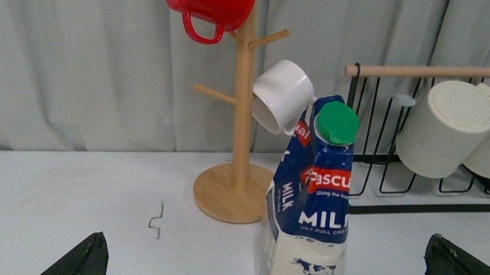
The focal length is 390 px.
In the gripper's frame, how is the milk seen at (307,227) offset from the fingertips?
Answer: right: 2.2 in, down: 5.1 in, forward: 6.1 in
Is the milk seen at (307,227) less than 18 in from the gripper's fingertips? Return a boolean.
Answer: true
